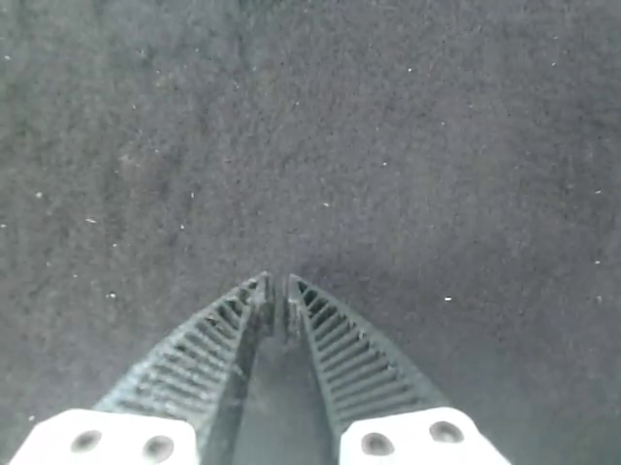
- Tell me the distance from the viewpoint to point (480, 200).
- 14.0 cm
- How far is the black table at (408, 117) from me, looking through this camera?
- 14.0 cm
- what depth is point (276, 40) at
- 14.1 cm
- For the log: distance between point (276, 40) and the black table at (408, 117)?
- 4.9 cm
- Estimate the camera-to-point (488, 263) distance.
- 13.9 cm
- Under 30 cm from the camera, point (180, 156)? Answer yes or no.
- Yes
